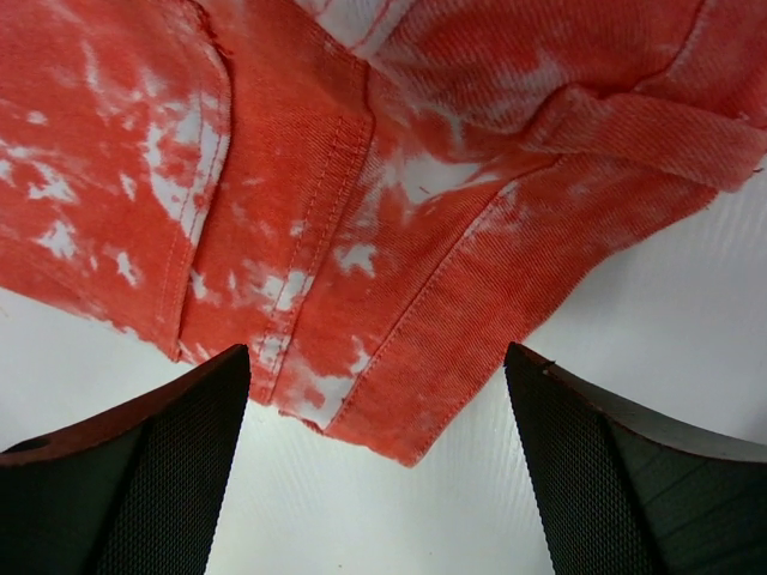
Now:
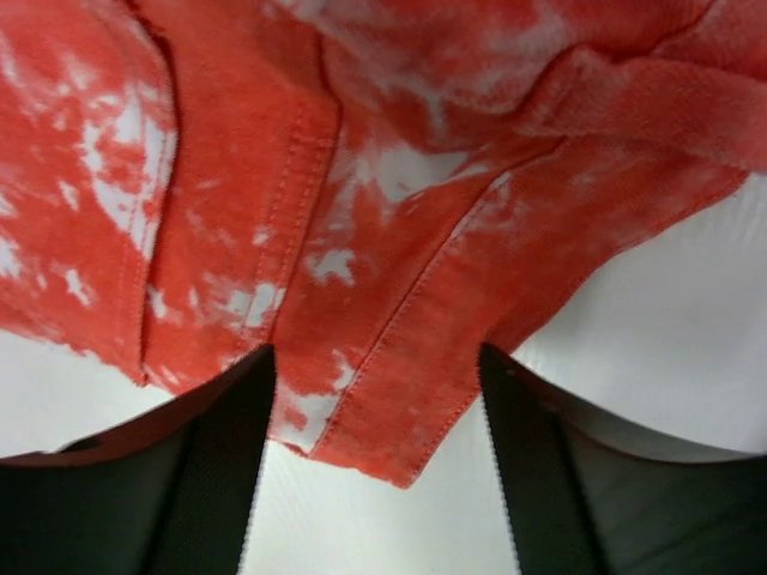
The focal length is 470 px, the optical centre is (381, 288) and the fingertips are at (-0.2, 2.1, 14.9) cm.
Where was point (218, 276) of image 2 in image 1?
[256, 262]
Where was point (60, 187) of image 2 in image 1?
[121, 179]
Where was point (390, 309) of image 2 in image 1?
[406, 300]
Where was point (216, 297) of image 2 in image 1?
[252, 281]
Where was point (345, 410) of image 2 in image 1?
[359, 392]
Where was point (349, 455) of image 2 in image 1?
[360, 434]
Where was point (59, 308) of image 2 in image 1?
[106, 287]
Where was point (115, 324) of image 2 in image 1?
[158, 303]
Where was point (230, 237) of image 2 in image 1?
[269, 228]
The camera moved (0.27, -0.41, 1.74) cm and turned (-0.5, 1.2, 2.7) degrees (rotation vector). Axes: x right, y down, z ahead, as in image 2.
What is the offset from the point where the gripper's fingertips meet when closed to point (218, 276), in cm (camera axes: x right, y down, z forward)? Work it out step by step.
Match in image 1: (256, 262)
Lens distortion: small
Corrected for the turn = (256, 262) rotated by (0.5, -1.2, -2.7) degrees = (244, 264)
Disparity in x = 244 - 218 = 26 px
Pixels from centre = 244 - 381 = -137 px
Depth = (focal length · move right - pixels from centre · move ahead) / disparity = (470 · 0.27 - (-137) · 1.74) / 26 = (126.9 - (-238.38)) / 26 = 365.28 / 26 = 14.0 cm
Right of the camera = (x - centre x) · depth / focal length = (218 - 381) · 14.0 / 470 = -4.9 cm
Down from the camera = (y - centre y) · depth / focal length = (276 - 288) · 14.0 / 470 = -0.4 cm
Offset = (right, down, depth) - fingertips = (-4.9, -0.4, 14.0) - (-0.2, 2.1, 14.9) = (-4.7, -2.5, -0.9) cm
Between the fingers? no
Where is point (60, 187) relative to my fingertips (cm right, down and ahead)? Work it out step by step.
Match in image 1: (121, 179)
Lens distortion: small
Corrected for the turn = (121, 179) rotated by (0.5, -1.2, -2.7) degrees = (102, 186)
Disparity in x = 102 - 60 = 42 px
Pixels from centre = 102 - 381 = -279 px
Depth = (focal length · move right - pixels from centre · move ahead) / disparity = (470 · 0.27 - (-279) · 1.74) / 42 = (126.9 - (-485.46)) / 42 = 612.36 / 42 = 14.6 cm
Right of the camera = (x - centre x) · depth / focal length = (60 - 381) · 14.6 / 470 = -10.0 cm
Down from the camera = (y - centre y) · depth / focal length = (187 - 288) · 14.6 / 470 = -3.1 cm
Offset = (right, down, depth) - fingertips = (-10.0, -3.1, 14.6) - (-0.2, 2.1, 14.9) = (-9.8, -5.2, -0.3) cm
Between the fingers? no
